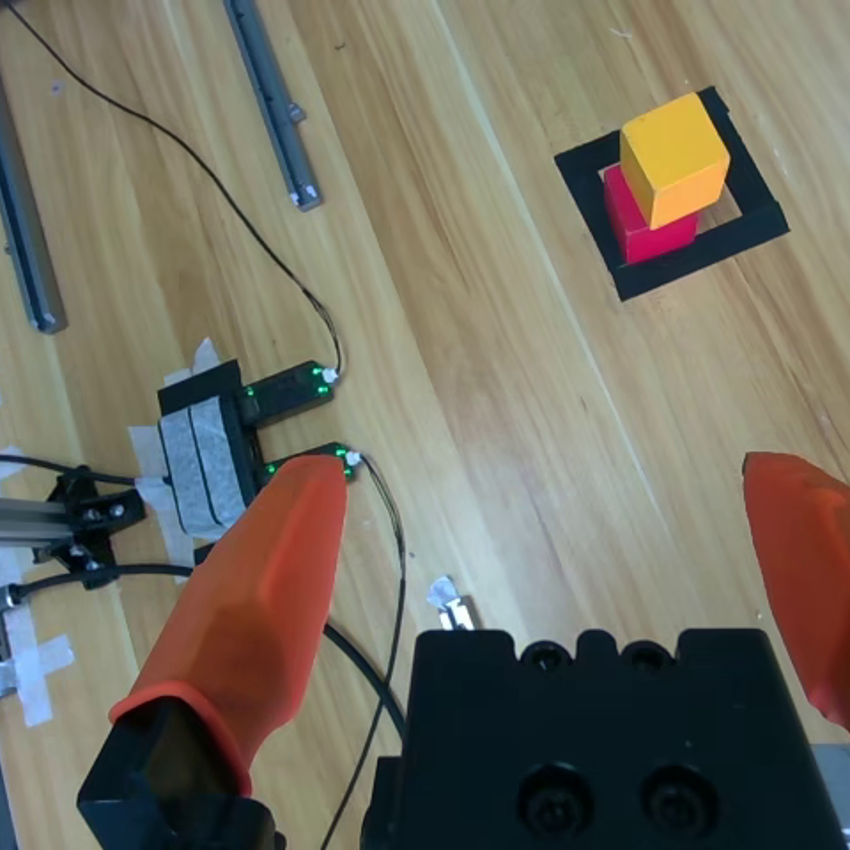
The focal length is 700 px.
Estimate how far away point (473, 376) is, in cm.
40.5
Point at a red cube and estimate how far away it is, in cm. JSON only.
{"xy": [643, 243], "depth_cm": 38.0}
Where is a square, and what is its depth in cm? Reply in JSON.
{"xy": [760, 222], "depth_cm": 39.4}
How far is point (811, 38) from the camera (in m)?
0.407
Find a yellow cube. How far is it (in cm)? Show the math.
Position in the image: (673, 154)
Edge pixels: (650, 111), (699, 210)
Span in pixels = √((699 - 650)² + (210 - 111)²) = 110 px
Actual span ≈ 5.3 cm
Depth = focal length × actual span / span in pixels = 700 × 5.3 / 110 = 33.7 cm
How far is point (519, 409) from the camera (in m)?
0.398
